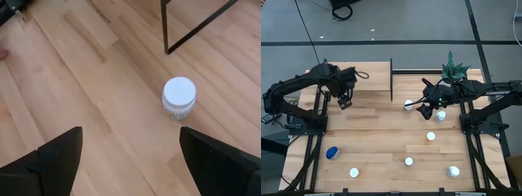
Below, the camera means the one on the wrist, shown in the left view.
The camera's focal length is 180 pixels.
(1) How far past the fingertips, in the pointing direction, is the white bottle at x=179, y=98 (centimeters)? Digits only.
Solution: 14.5
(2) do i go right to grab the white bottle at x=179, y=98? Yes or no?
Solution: Yes
